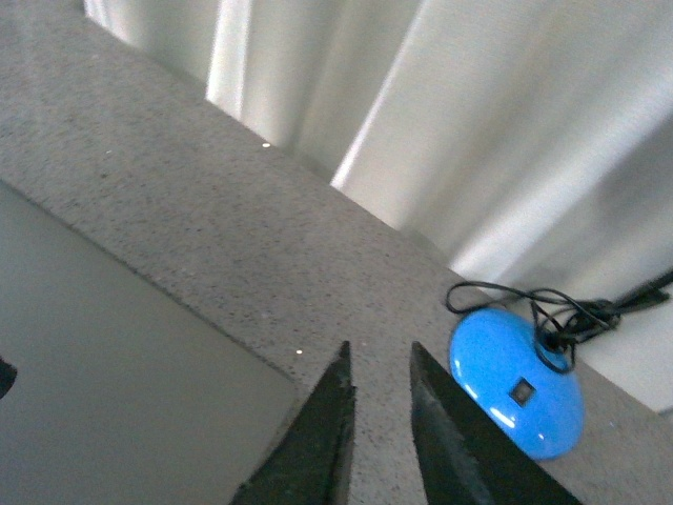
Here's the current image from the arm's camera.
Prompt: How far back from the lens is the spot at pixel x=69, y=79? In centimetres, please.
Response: 41.1cm.

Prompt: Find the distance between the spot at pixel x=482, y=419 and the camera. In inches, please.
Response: 2.8in.

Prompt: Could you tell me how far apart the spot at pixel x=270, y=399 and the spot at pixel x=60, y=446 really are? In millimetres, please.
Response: 120mm.

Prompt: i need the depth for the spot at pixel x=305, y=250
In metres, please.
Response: 0.389m.

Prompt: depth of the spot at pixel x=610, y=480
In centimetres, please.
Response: 35.6cm.

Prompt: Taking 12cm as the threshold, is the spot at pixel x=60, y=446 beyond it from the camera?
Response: Yes.

